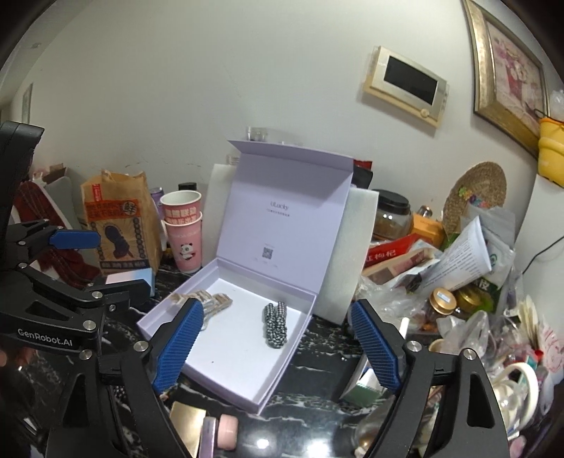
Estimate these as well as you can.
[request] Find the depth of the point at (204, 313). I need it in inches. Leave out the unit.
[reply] 13.8
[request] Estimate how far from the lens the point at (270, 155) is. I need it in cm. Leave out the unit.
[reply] 38.3
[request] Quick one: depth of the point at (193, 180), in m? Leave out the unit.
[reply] 0.644
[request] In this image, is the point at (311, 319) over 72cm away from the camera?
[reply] Nope
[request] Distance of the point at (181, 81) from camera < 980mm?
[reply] Yep
